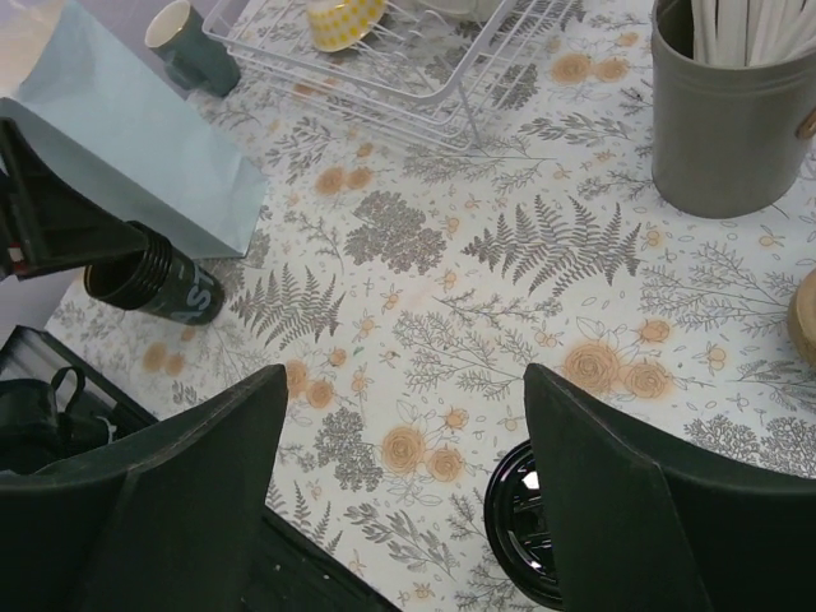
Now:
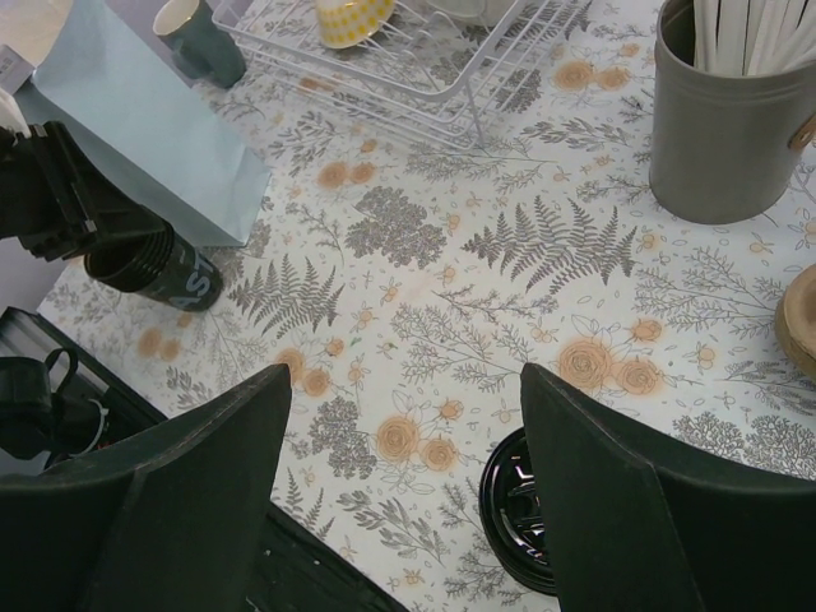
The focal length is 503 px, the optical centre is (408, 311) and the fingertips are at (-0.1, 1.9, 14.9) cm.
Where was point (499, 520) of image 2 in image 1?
[505, 536]
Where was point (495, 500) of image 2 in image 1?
[501, 513]
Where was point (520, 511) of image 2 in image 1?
[527, 528]
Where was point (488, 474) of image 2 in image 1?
[495, 485]
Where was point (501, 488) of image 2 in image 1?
[508, 500]
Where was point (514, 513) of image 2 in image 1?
[521, 529]
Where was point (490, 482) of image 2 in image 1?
[496, 493]
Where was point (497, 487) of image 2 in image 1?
[504, 498]
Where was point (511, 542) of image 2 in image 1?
[518, 559]
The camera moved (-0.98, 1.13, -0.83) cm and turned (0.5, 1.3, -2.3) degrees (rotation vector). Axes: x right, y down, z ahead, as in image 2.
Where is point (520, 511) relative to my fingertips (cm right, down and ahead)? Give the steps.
In image 1: (527, 528)
Lens distortion: small
Without the rotation = (527, 528) rotated by (-0.5, -1.3, 2.3) degrees = (507, 537)
Parallax in y = 537 - 511 = 26 px
Pixels from centre = 537 - 311 = 226 px
Depth = (focal length * move down - pixels from centre * move ahead) / parallax = (503 * 1.13 - 226 * (-0.83)) / 26 = (568.39 - (-187.58)) / 26 = 755.97 / 26 = 29.1 cm
Right of the camera ~ 6.6 cm
Down from the camera ~ 11.7 cm
From the fingertips = (right, down, depth) - fingertips = (6.6, 11.7, 29.1) - (-0.1, 1.9, 14.9) = (6.7, 9.8, 14.2) cm
Would the fingertips close on that exact spot? no
